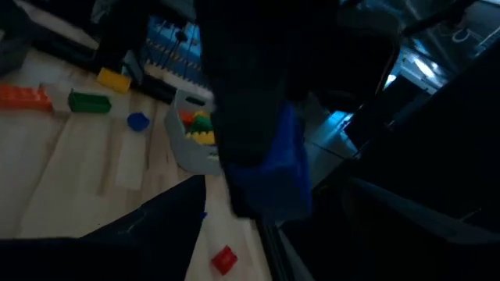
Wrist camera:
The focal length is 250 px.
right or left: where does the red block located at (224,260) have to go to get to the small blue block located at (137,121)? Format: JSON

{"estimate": "left"}

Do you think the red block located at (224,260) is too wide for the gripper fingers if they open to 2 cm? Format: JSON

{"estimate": true}

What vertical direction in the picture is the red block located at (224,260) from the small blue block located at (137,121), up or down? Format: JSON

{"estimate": "down"}

